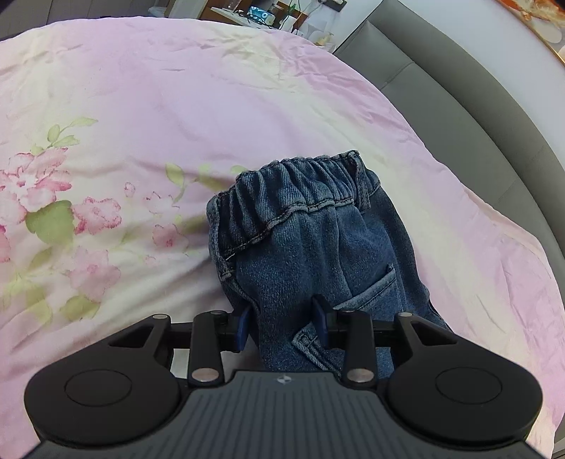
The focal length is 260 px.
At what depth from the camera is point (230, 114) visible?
0.277 m

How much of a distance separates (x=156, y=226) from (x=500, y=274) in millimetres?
687

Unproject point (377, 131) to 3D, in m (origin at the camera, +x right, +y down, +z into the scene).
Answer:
(0.209, -0.233, 0.532)

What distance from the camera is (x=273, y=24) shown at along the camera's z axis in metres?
1.284

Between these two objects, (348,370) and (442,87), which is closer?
(348,370)

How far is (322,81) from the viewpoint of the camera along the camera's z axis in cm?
54.4

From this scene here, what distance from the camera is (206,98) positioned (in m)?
0.271

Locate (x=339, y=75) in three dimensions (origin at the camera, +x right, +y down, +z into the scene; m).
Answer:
(0.141, -0.408, 0.570)

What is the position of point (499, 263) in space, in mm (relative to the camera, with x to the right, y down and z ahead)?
(541, 74, 488)

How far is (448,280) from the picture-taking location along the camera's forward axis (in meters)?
0.325

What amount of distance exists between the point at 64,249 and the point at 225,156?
6.37 inches

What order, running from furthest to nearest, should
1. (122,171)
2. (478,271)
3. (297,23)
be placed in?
(297,23), (478,271), (122,171)

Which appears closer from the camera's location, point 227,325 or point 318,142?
point 227,325

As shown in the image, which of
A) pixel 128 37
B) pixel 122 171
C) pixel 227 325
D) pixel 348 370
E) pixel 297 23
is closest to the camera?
pixel 348 370

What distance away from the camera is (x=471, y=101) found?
83.2 cm

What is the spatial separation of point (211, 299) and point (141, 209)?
0.245 ft

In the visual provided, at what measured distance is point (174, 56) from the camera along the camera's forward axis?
0.953ft

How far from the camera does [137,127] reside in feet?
0.610

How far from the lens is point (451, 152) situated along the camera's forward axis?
920 mm

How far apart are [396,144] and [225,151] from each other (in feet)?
1.529

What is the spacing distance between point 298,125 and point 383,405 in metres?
0.363

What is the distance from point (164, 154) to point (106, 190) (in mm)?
62

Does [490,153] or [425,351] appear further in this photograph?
[490,153]
